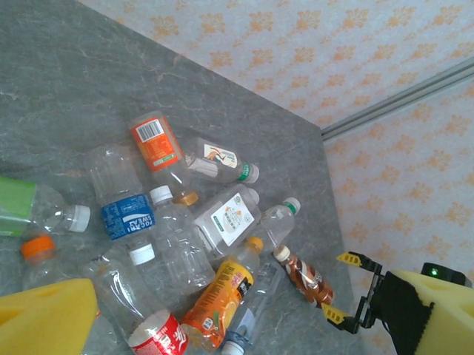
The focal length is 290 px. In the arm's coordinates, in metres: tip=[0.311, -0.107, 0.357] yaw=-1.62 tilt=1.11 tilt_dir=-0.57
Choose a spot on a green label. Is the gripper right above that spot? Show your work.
Green label: pixel (17, 192)
Where the gripper would land: (21, 306)
Gap right in the image ≈ -0.041 m
Gap up in the image ≈ 0.107 m
Image right, in the arm's axes = (cos(yaw), sin(yaw)) = (cos(-1.62), sin(-1.62)) = (-0.049, -0.999)
Image up, in the arm's axes = (-sin(yaw), cos(yaw)) = (0.999, -0.049)
Move = gap right * image right + gap up * image up = -0.041 * (-0.049, -0.999) + 0.107 * (0.999, -0.049) = (0.109, 0.036) m
Target = tip + move = (0.311, -0.107) + (0.109, 0.036) = (0.420, -0.071) m
Length of the move = sqrt(0.109^2 + 0.036^2) = 0.115 m
Lined up (within 0.02 m)? 0.115 >= 0.02, so no
